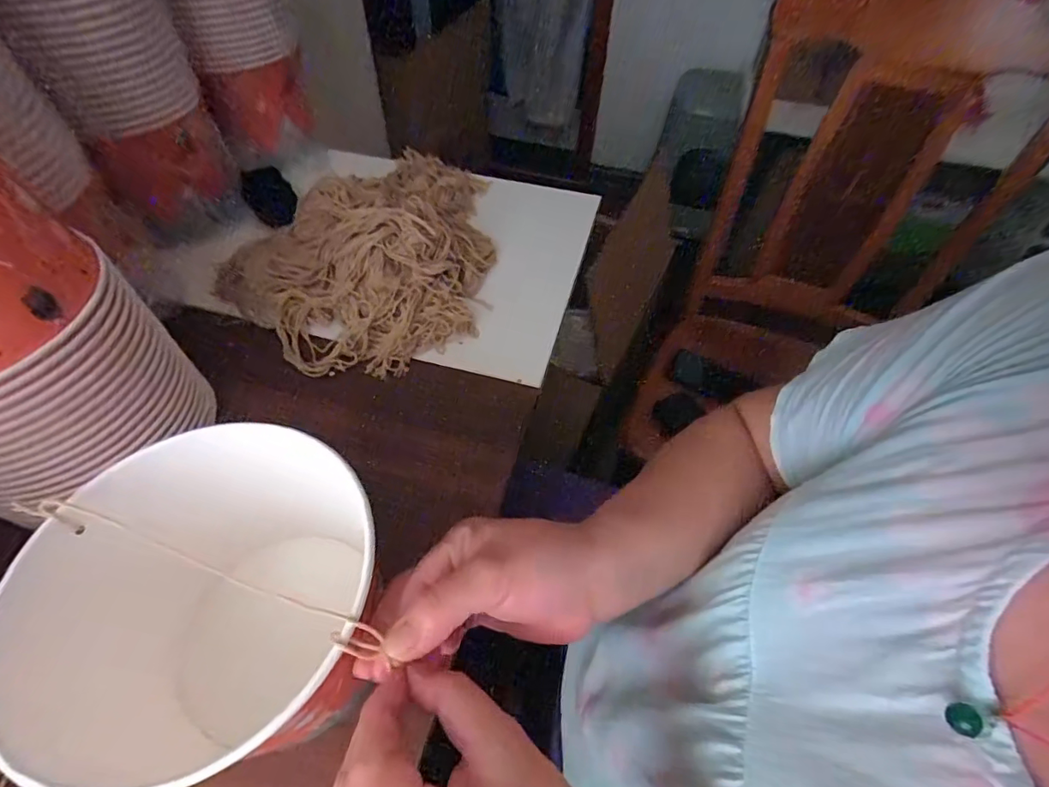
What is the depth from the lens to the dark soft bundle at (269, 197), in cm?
58.7
